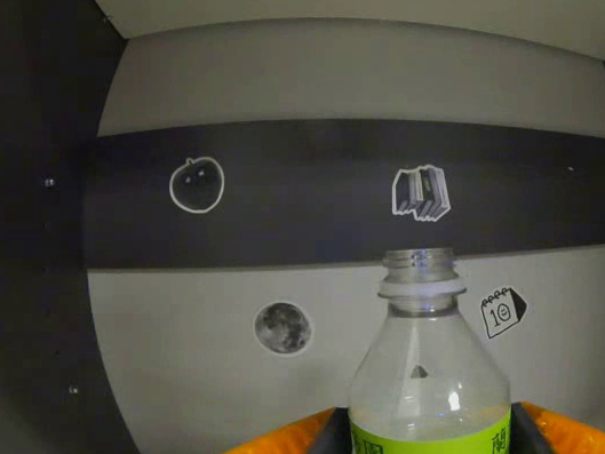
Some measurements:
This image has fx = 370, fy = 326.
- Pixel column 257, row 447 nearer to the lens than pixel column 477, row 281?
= yes
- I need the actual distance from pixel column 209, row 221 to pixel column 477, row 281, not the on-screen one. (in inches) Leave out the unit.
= 8
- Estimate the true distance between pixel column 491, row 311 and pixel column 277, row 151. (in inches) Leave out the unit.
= 8
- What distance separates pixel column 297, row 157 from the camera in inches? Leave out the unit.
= 10
